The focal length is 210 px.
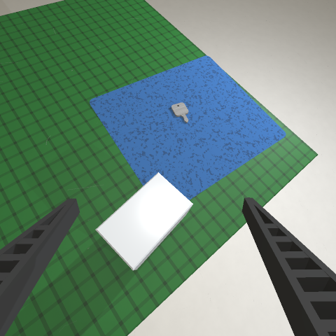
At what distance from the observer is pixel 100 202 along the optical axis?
30.2 centimetres

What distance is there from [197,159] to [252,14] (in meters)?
1.963

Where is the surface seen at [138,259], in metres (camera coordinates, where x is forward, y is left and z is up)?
(0.215, 0.030, -0.095)

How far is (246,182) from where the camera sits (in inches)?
13.01

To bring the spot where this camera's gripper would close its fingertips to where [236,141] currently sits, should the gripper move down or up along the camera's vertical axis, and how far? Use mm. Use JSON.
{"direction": "up", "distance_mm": 71}

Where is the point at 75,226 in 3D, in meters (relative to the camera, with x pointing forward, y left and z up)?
(0.286, 0.125, -0.080)

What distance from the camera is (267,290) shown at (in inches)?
32.05

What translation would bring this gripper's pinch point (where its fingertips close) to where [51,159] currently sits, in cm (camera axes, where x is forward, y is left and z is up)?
(19.2, 17.3, 3.6)

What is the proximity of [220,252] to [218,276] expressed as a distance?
0.292ft

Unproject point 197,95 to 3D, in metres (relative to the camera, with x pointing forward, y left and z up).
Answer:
(0.405, -0.060, 0.143)

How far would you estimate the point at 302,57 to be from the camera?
1.489 meters

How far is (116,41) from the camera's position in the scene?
0.455 metres

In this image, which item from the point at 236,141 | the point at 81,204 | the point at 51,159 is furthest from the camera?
the point at 236,141

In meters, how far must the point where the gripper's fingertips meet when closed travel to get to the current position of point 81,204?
0.205

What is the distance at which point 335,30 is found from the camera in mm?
1689

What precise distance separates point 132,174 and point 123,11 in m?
0.432

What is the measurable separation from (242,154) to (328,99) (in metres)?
1.419

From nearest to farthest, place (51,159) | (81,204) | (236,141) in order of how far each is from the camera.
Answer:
1. (81,204)
2. (51,159)
3. (236,141)

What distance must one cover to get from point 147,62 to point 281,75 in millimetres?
1330

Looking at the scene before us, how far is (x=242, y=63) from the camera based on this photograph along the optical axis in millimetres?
1403

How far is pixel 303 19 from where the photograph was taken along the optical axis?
1716 mm

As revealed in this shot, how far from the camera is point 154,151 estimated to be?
344mm

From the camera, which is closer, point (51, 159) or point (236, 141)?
point (51, 159)

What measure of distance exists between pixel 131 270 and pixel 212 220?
0.425 ft

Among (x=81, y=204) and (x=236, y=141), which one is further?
(x=236, y=141)
